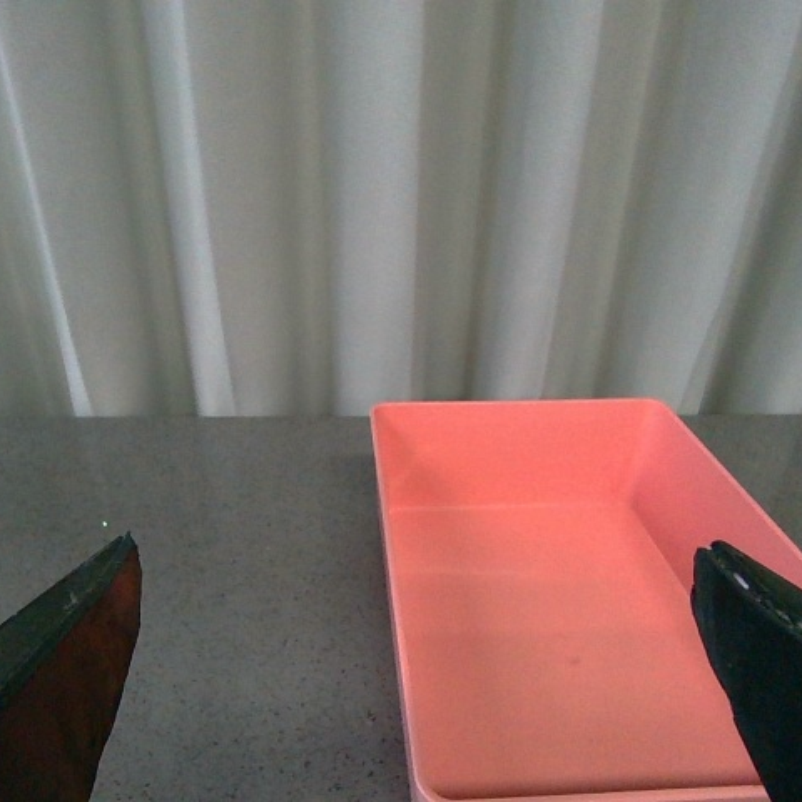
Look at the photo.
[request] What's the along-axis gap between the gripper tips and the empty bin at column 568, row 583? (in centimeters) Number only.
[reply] 29.1
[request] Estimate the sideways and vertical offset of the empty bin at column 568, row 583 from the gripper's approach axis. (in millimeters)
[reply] 154 right / 293 down
